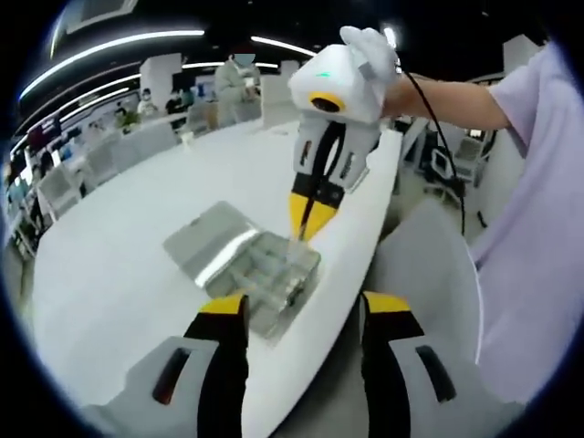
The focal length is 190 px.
Q: the depth at point (213, 322)? I need it in mm.
A: 73 mm
Q: In this picture, how far from the camera is point (205, 61)? I need it in mm.
A: 3618 mm
Q: What distance is point (151, 309) from the camera at? I need it in mm.
A: 240 mm
